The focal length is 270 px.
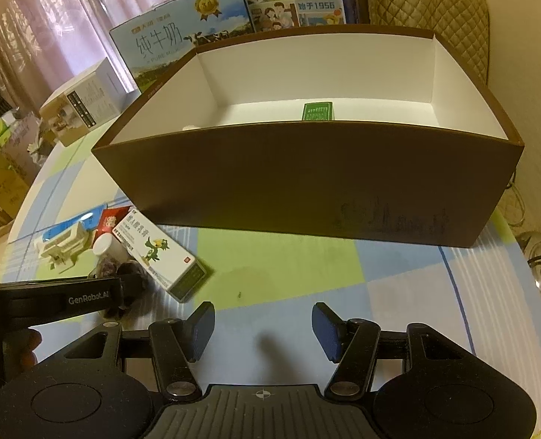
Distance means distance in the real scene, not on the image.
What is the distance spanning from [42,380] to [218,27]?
608mm

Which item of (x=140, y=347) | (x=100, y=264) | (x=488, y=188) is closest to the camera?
(x=140, y=347)

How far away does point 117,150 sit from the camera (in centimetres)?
20.9

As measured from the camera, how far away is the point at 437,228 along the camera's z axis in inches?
7.69

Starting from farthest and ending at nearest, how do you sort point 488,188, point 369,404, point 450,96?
1. point 450,96
2. point 488,188
3. point 369,404

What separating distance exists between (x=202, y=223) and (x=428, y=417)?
0.26 meters

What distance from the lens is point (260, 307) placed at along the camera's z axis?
218 millimetres

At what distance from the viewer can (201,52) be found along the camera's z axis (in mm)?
356

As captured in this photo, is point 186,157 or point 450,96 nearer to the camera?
point 186,157

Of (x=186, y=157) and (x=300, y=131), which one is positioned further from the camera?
(x=186, y=157)

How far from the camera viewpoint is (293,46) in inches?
12.79

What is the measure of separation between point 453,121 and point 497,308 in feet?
0.65

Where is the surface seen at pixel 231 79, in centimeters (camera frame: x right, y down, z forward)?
(-5.8, -21.6, 38.9)

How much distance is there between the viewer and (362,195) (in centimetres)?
19.1

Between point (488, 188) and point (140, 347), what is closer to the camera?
point (140, 347)

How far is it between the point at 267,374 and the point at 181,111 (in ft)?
1.07

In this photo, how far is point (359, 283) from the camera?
21.1 centimetres

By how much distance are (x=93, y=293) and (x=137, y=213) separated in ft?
0.51

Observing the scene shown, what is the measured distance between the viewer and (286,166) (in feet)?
0.61

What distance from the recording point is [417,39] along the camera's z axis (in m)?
0.27

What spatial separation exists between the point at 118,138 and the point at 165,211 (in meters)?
0.09

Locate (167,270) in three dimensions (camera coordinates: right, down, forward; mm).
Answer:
(-89, 44, 228)

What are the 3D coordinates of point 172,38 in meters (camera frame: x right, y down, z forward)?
(-0.194, -0.373, 0.458)
